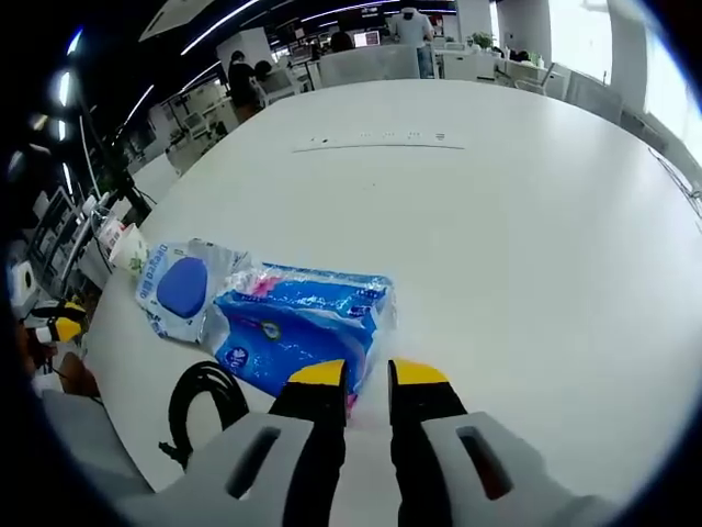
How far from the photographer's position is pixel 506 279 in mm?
159

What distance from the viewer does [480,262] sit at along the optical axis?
6.84 inches

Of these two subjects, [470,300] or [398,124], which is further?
[398,124]

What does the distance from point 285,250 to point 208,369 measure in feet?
0.459

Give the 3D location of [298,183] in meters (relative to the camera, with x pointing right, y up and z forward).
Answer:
(-0.087, 0.101, 0.299)

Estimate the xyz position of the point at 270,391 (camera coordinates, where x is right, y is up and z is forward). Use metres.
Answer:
(-0.067, -0.098, 0.139)

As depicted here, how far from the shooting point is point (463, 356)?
134 millimetres

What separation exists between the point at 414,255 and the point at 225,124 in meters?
4.623

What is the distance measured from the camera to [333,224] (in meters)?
0.233

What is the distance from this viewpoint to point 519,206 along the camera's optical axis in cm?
20.2

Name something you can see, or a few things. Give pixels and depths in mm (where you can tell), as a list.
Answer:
- blue tissue pack (303, 325): 147 mm
- cup (129, 250)

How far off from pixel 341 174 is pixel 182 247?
0.818 ft

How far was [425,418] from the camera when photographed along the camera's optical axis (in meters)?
0.062

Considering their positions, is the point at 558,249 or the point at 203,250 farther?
the point at 203,250

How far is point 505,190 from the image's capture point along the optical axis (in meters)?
0.221

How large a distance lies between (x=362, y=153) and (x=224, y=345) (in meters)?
0.303

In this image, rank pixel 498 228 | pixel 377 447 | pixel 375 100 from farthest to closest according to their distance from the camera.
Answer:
pixel 375 100 → pixel 498 228 → pixel 377 447

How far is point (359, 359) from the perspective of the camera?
129 millimetres
